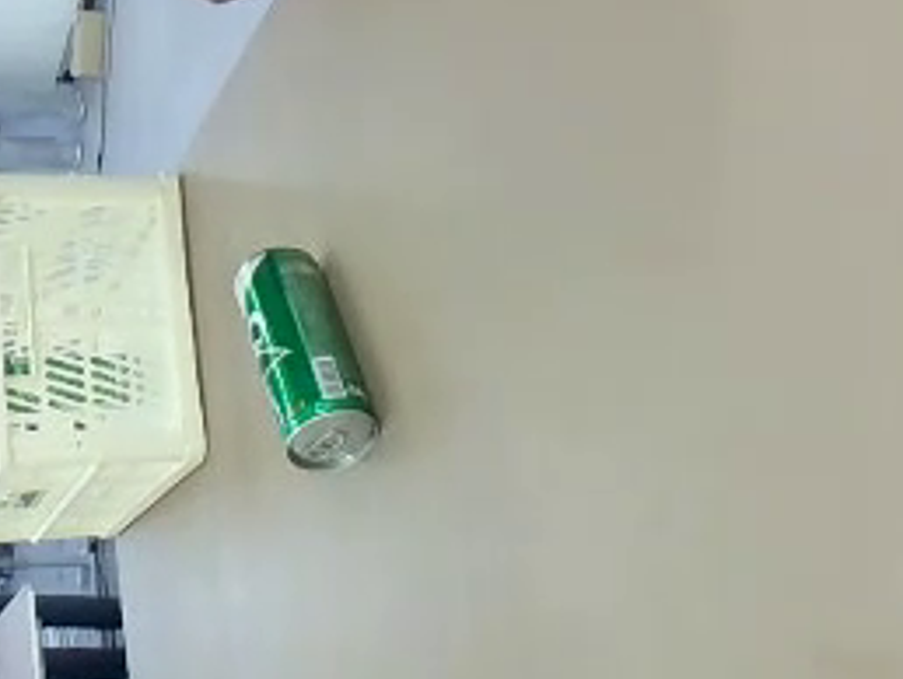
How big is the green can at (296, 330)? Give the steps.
Physical size ≈ 12.9 cm
Edges: (270, 251), (342, 467)
Apparent size = sqrt((342 - 270)^2 + (467 - 251)^2) = 228 px
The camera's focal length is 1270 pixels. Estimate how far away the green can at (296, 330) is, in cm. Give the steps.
Depth = focal length * physical size / apparent size = 1270 * 12.9 / 228 = 71.9 cm
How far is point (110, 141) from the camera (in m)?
5.64
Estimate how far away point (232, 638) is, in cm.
94.1
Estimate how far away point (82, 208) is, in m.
0.97
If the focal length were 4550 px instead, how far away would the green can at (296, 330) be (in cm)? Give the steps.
Depth = focal length * physical size / apparent size = 4550 * 12.9 / 228 = 257.4 cm
